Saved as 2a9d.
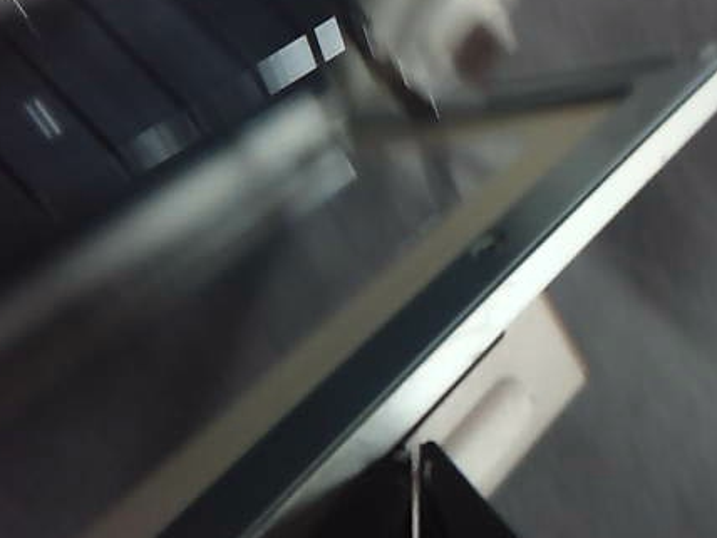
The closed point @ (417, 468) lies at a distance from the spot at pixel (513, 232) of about 4.7 cm.
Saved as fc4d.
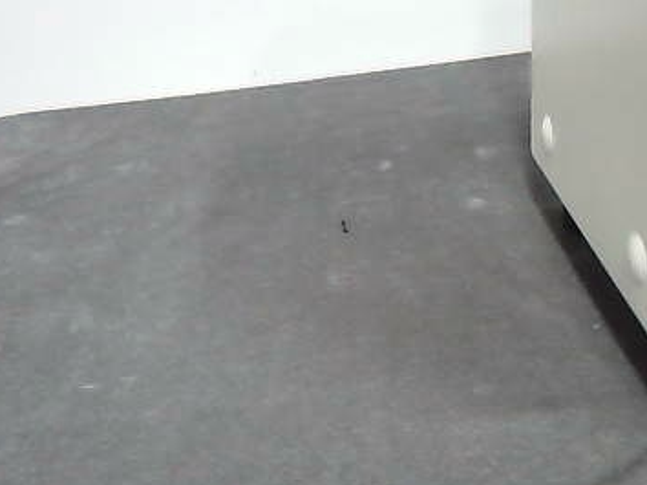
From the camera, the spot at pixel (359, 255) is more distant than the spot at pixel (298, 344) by 6.8 cm.
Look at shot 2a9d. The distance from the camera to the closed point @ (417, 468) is 10.7 cm.
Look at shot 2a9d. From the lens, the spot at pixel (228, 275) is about 28.6 cm away.
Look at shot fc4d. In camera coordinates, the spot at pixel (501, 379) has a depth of 32.9 cm.
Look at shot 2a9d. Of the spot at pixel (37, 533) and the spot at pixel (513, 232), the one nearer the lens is the spot at pixel (513, 232).
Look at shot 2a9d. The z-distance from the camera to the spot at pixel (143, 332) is 27.4 cm.
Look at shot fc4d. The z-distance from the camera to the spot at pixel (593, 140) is 33.4 cm.
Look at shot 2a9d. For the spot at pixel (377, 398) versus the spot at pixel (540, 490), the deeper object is the spot at pixel (540, 490).
